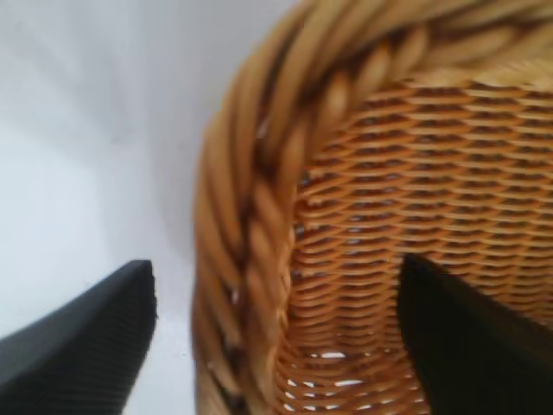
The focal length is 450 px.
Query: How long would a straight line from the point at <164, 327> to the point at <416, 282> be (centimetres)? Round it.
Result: 12 cm
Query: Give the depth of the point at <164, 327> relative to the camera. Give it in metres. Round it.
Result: 0.19 m
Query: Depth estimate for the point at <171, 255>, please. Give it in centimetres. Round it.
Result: 17 cm
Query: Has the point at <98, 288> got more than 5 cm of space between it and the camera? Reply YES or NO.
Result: YES
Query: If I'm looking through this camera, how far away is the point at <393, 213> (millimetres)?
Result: 174 mm
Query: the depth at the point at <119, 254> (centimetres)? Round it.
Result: 17 cm
